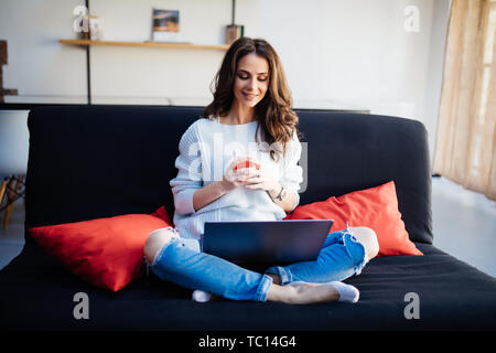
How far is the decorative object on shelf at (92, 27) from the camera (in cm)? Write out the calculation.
Edge pixels: (90, 15), (90, 39)
Actual size ≈ 21.6 cm
Size in pixels = 39 - 15 = 24 px
Focal length ≈ 480 px
Distance from the camera = focal length · actual size / size in pixels = 480 · 21.6 / 24 = 432.0 cm
